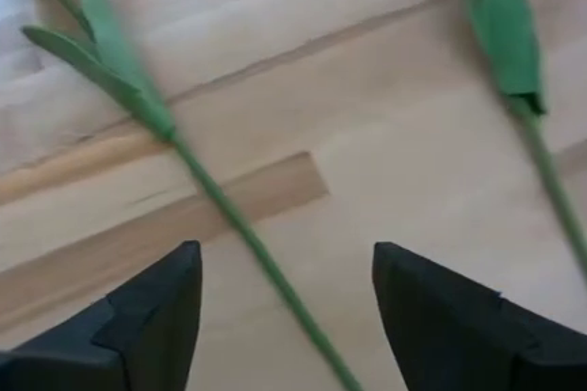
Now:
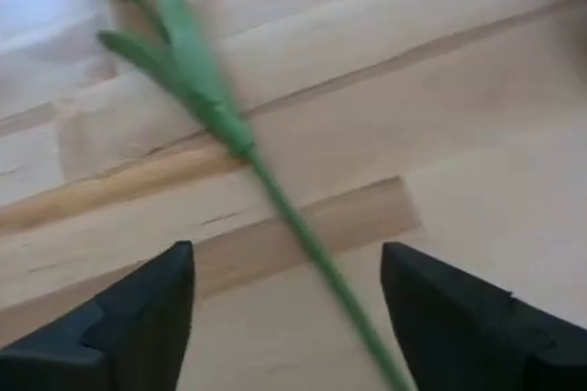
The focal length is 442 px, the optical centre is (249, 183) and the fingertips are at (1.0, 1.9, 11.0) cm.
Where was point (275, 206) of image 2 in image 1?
[199, 183]
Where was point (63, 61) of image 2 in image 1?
out of view
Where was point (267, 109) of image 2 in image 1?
[187, 96]
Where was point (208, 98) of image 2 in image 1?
[132, 88]
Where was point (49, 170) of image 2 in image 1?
out of view
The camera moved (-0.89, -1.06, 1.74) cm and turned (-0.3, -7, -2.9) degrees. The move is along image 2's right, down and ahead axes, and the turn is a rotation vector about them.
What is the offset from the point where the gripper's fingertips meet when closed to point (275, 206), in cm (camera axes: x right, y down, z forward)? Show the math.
In image 1: (199, 183)
Lens distortion: small
With the camera's turn undone = (199, 183) rotated by (0.3, 7, 2.9) degrees = (253, 180)
Shift in y = 180 - 206 = -26 px
Pixels from centre = 180 - 183 = -3 px
Depth = (focal length · move down - pixels from centre · move ahead) / shift = (442 · (-1.06) - (-3) · 1.74) / (-26) = (-468.52 - (-5.22)) / (-26) = -463.3 / (-26) = 17.8 cm
Right of the camera = (x - centre x) · depth / focal length = (275 - 249) · 17.8 / 442 = 1.0 cm
Down from the camera = (y - centre y) · depth / focal length = (206 - 183) · 17.8 / 442 = 0.9 cm
From the fingertips = (right, down, depth) - fingertips = (1.0, 0.9, 17.8) - (1.0, 1.9, 11.0) = (0.0, -1.0, 6.8) cm
Between the fingers? no
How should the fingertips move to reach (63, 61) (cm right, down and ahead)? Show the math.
In image 1: out of view, so can't triangulate
Estimated depth ≈ 21.3 cm
Right of the camera = (x - centre x) · depth / focal length = (63 - 249) · 21.3 / 442 = -9.0 cm
Down from the camera = (y - centre y) · depth / focal length = (61 - 183) · 21.3 / 442 = -5.9 cm
From the fingertips = (right, down, depth) - fingertips = (-9.0, -5.9, 21.3) - (1.0, 1.9, 11.0) = (-10.0, -7.8, 10.3) cm
Between the fingers? no
